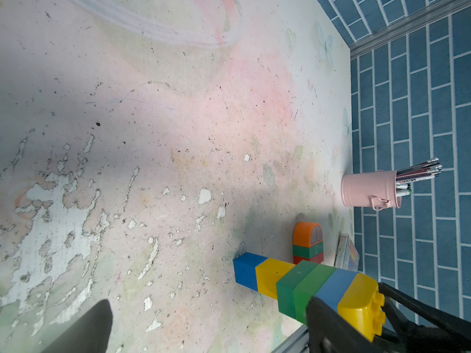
Query: how far r the fingers from the green brick seen at (298, 272)
Result: ~0.176 meters
